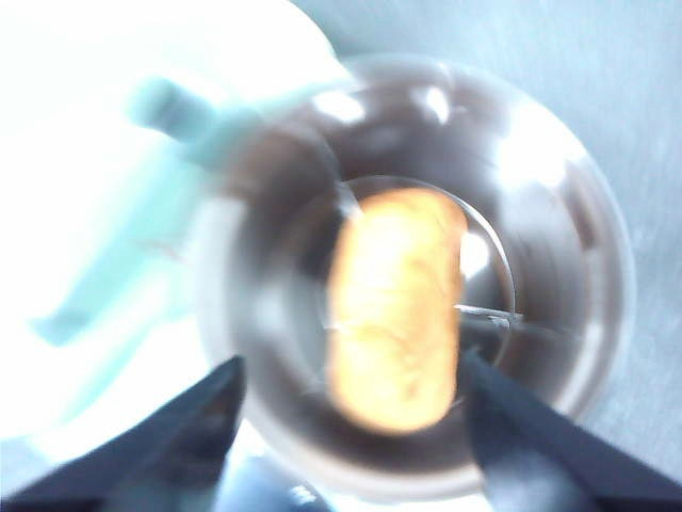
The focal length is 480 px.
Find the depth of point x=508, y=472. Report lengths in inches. 3.6
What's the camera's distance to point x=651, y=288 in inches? 11.7
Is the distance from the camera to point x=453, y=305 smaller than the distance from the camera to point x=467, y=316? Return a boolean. True
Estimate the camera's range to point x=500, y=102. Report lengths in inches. 6.8
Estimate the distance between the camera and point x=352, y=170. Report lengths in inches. 8.5
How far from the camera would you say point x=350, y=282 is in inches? 7.0
